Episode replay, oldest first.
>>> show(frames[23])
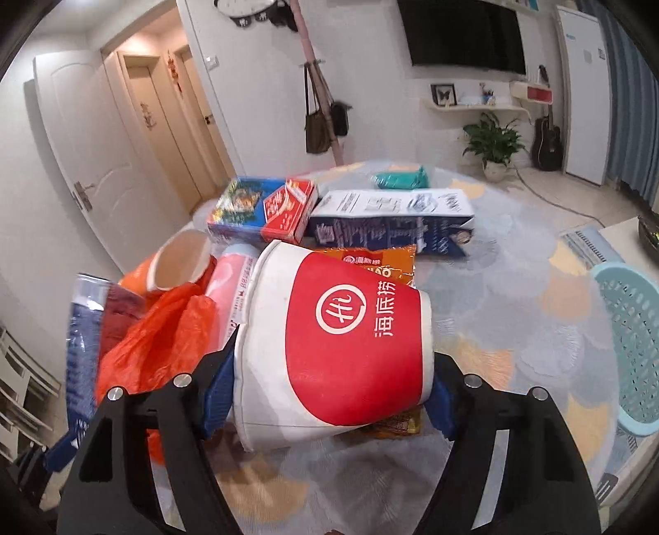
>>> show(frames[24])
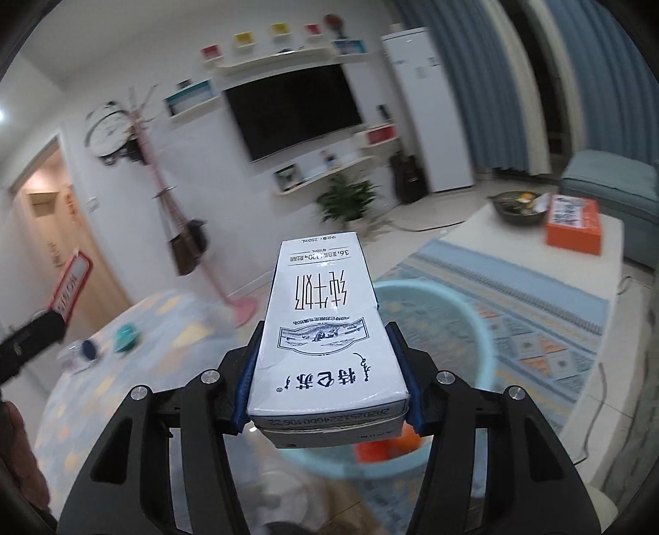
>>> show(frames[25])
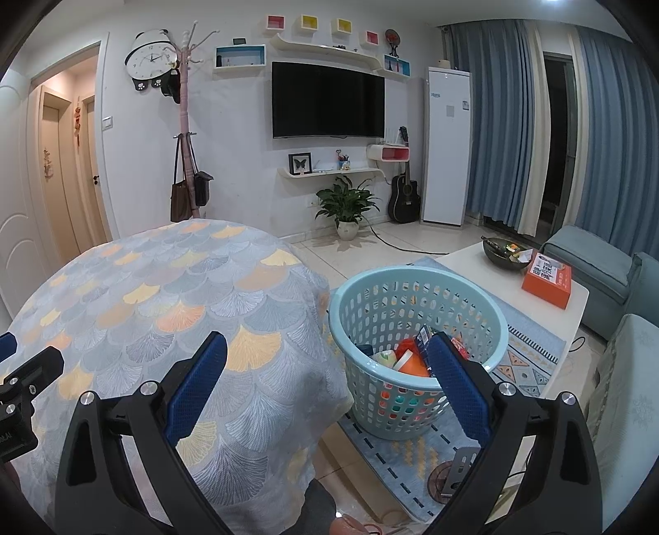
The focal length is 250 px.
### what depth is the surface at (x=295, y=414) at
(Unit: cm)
16.2 cm

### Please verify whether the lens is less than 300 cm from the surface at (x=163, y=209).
Yep

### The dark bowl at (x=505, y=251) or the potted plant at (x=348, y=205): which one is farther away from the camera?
The potted plant

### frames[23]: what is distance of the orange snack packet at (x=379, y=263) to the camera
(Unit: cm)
14.4 cm

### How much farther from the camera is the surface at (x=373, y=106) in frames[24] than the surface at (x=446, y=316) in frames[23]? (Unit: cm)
185.9 cm

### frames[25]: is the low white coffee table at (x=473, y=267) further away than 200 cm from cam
Nope

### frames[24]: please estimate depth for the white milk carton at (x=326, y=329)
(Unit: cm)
10.7 cm

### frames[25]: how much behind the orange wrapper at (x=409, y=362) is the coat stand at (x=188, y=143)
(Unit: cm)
83.7 cm

